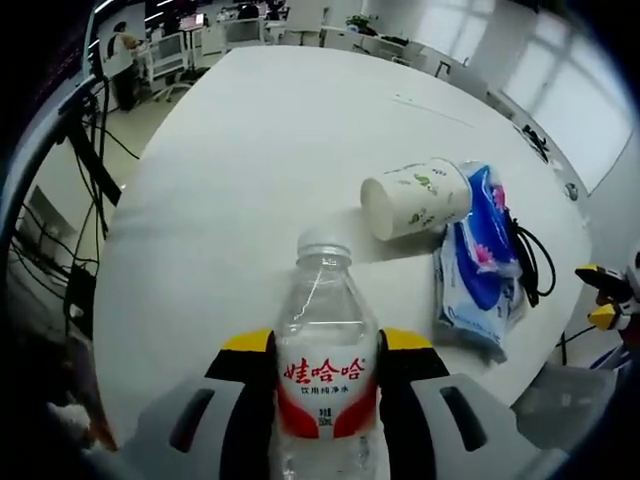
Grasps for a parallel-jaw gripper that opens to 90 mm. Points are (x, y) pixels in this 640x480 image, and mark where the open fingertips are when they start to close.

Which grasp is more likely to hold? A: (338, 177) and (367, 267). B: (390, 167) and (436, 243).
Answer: B

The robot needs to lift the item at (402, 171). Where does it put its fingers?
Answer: [[391, 166], [447, 241]]

